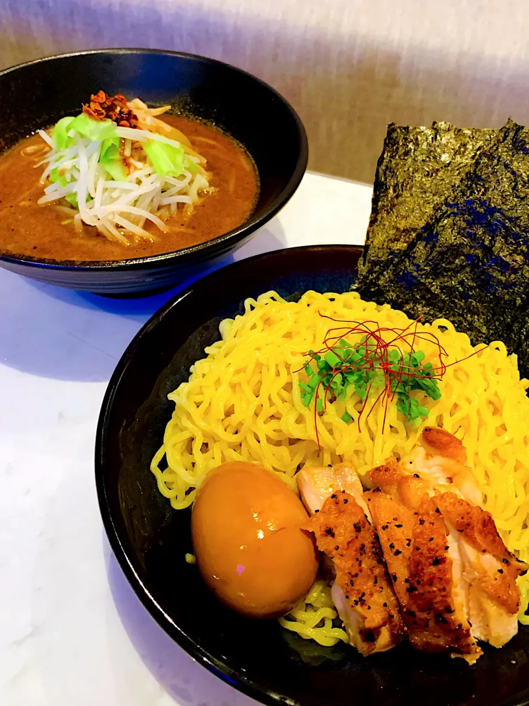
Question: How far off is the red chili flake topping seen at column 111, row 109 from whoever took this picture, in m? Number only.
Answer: 0.418

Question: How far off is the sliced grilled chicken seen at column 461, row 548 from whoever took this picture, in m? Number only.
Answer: 0.289

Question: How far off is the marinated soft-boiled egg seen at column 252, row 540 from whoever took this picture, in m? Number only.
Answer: 0.283

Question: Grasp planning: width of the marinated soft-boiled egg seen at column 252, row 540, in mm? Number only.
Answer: 42

